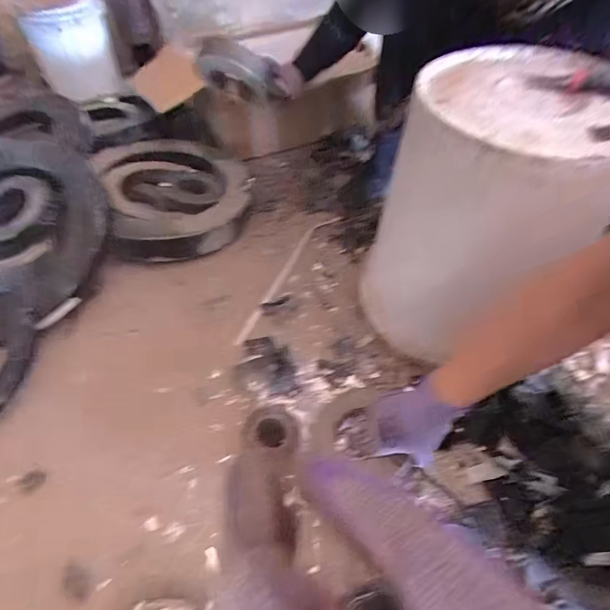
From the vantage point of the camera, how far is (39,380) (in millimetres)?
636

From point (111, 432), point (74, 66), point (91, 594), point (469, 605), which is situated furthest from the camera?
point (74, 66)

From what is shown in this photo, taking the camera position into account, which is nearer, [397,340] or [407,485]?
[407,485]

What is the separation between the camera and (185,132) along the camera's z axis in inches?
48.20

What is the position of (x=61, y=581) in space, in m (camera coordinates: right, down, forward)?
(-0.325, 0.370, 0.472)

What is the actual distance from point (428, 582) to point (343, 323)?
2.226 ft

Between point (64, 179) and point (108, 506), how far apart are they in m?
0.65

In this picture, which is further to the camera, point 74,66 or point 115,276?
point 74,66

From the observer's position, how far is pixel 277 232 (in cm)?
94.2

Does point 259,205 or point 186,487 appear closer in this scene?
point 186,487

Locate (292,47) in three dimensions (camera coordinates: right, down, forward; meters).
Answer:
(-0.049, -0.973, 1.560)

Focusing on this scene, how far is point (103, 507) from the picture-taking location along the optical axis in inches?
21.47

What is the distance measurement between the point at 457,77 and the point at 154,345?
2.079 ft

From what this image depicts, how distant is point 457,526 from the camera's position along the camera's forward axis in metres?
0.53

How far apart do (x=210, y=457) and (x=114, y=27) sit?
5.058 ft

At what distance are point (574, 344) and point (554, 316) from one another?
3.4cm

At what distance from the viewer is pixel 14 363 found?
2.061ft

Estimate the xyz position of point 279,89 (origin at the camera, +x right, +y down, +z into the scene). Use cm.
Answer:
(-5.1, -41.2, 78.5)

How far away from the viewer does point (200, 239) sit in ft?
2.72

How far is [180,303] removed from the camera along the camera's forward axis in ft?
2.55

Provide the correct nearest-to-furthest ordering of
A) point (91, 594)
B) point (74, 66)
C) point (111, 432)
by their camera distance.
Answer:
1. point (91, 594)
2. point (111, 432)
3. point (74, 66)

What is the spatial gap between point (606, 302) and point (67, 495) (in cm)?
72.2

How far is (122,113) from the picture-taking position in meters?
1.19
